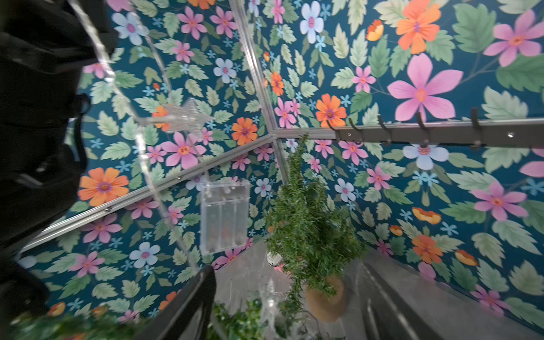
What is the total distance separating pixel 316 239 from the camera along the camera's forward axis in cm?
38.2

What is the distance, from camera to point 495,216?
1.249 ft

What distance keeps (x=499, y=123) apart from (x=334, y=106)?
13.79 inches

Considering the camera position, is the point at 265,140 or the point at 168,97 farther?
the point at 265,140

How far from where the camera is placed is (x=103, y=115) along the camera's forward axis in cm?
58.7

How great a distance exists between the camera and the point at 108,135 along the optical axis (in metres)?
0.60

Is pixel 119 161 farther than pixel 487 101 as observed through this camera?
Yes

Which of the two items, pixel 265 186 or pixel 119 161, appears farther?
pixel 265 186

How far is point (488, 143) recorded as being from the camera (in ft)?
1.02

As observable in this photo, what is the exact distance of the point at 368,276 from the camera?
87mm

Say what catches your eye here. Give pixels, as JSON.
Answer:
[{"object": "star", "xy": [182, 116]}, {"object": "burlap pot", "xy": [323, 300]}]

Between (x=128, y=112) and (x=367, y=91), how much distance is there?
0.73m

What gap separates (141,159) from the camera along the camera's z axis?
653 millimetres

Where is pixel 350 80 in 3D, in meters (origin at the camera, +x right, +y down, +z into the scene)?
(0.184, -0.208, 0.503)

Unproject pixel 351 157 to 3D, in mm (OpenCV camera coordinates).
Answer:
(228, -25, 611)

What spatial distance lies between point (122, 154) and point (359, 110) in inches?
29.47

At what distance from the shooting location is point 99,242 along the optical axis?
24.44 inches

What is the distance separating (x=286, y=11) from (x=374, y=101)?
1.218 feet
